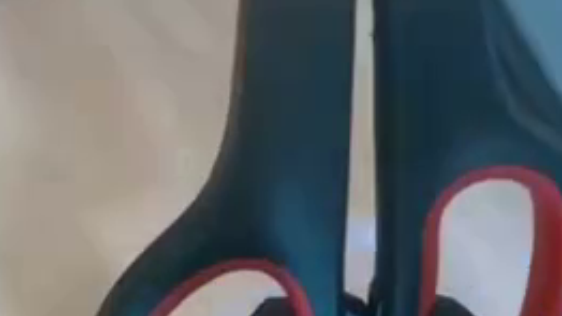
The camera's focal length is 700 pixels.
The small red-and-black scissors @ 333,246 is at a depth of 9.7 centimetres.
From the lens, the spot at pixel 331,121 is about 9.5 centimetres away.
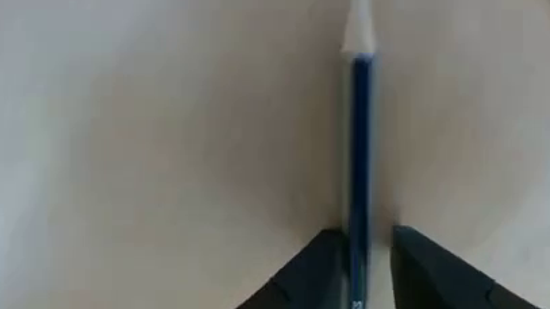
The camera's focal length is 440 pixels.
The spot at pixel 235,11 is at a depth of 9.1 centimetres.
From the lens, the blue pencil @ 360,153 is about 10.1 centimetres away.
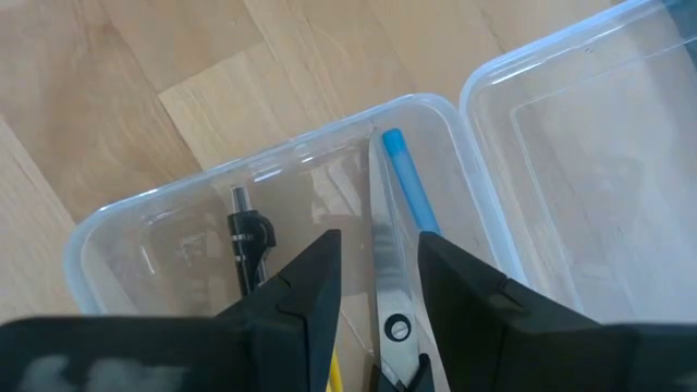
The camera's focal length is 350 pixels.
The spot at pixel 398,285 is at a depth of 14.6 centimetres.
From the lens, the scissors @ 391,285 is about 14.6 centimetres away.
